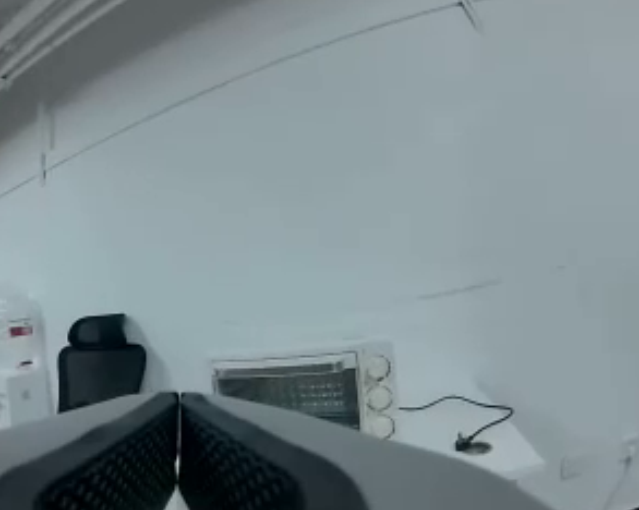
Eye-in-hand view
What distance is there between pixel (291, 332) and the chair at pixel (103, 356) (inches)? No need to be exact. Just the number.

34

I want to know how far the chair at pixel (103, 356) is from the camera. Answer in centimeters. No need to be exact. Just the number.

125

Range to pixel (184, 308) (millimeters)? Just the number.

1335

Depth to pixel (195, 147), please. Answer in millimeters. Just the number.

1400

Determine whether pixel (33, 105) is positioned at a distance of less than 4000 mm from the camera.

Yes.

